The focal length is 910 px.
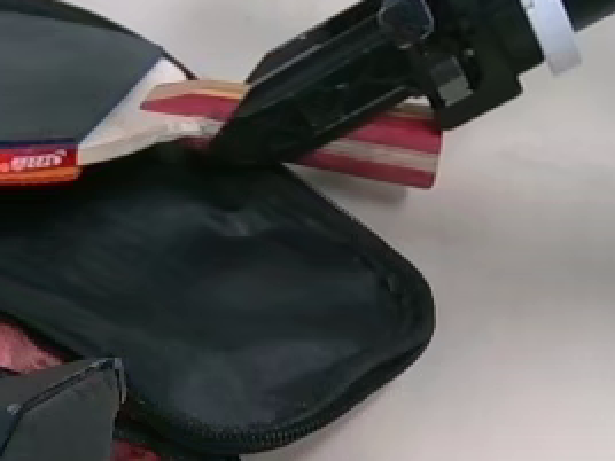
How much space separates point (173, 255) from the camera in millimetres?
271

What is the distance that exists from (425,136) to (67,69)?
0.400 ft

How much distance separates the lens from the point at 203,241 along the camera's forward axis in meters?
0.277

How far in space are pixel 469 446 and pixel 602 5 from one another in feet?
0.430

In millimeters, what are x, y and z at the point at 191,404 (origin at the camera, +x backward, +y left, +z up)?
(-224, 29, -44)

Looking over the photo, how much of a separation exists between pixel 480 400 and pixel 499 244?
0.068m

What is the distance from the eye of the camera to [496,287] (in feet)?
0.946

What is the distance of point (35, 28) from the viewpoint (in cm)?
34.6

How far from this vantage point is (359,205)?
0.312m

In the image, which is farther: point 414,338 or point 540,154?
point 540,154

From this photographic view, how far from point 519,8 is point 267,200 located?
0.322 ft

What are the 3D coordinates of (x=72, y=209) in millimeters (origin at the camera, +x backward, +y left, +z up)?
(-277, 71, 6)

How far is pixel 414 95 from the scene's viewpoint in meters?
0.275

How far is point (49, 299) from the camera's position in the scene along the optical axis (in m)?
0.243

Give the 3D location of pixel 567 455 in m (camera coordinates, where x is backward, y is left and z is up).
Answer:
(-0.242, -0.072, -0.062)

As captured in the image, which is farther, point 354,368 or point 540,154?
point 540,154

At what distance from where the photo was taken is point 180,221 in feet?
0.927

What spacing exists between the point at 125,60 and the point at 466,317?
14.9cm

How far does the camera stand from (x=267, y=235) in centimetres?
28.4

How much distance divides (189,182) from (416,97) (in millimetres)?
77
